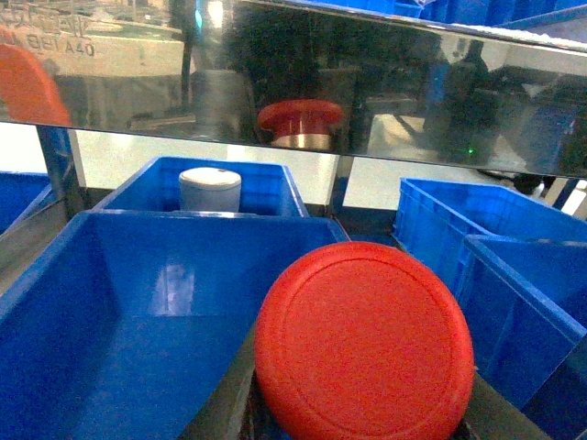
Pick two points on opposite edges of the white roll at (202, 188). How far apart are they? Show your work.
Actual size ≈ 13.7 cm
Endpoints: (179, 188), (240, 190)
Size in the image = √((240 − 179)² + (190 − 188)²) = 61 px
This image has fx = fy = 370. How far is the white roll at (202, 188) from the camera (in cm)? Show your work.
Depth = focal length × actual size / size in the image = 370 × 13.7 / 61 = 83.1 cm
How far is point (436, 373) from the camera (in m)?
0.061
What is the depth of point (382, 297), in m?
0.066
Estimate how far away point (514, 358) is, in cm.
48.3
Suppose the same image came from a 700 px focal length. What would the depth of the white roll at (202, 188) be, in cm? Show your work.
Depth = focal length × actual size / size in the image = 700 × 13.7 / 61 = 157.2 cm
